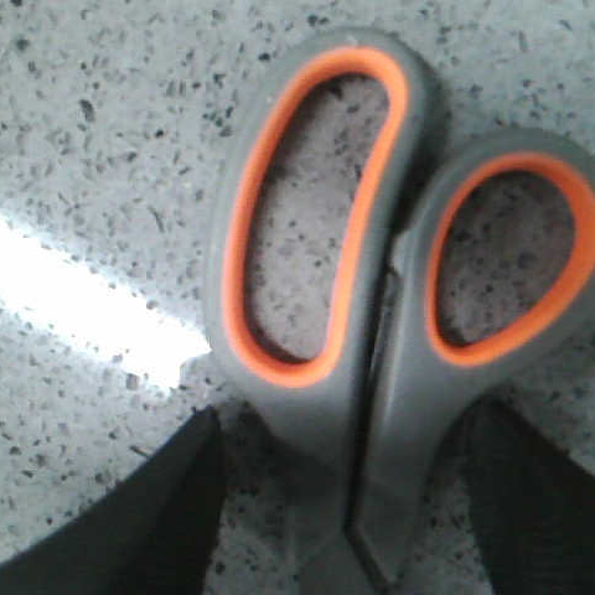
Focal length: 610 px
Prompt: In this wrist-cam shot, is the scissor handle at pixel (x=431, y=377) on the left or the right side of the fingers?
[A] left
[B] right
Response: B

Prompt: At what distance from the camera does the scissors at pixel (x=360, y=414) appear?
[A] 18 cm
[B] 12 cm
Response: B

